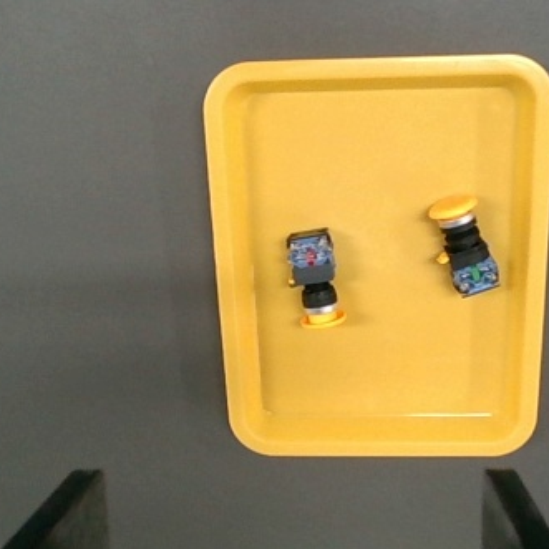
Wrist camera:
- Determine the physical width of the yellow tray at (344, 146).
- Roughly 26.3 centimetres.
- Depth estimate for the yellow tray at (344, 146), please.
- Roughly 51.9 centimetres.
